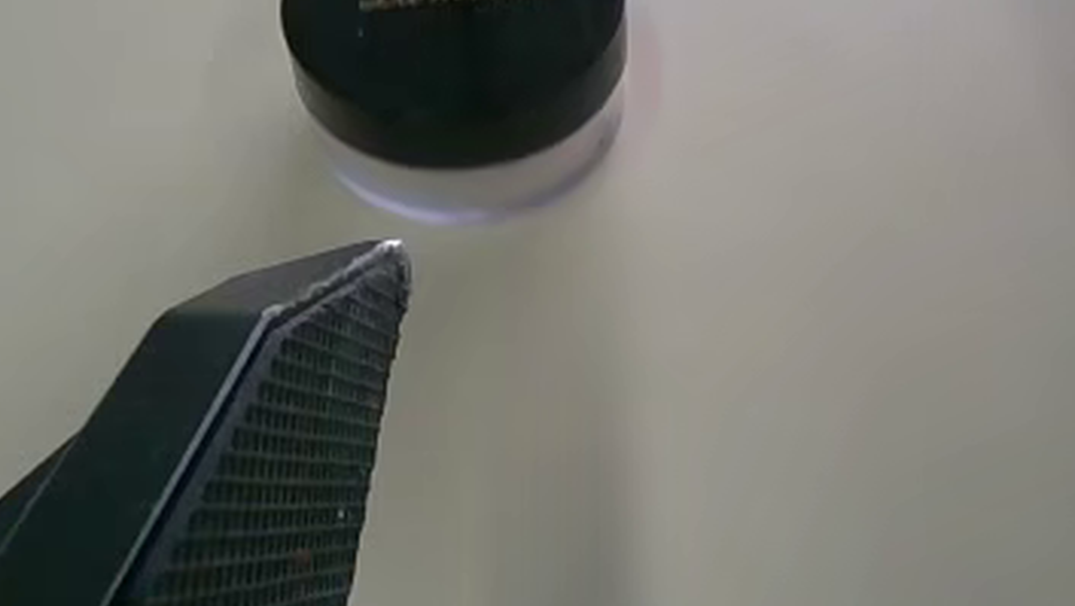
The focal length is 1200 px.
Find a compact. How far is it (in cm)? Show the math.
Pixel: (452, 19)
Endpoints: (298, 91), (626, 9)
Size in the image = sqrt((626 - 298)^2 + (91 - 9)^2) = 338 px
Actual size: about 5.0 cm
Distance from the camera = focal length * actual size / size in the image = 1200 * 5.0 / 338 = 17.8 cm
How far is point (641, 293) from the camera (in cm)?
18.4
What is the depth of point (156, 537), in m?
0.059
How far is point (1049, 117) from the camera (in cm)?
20.8
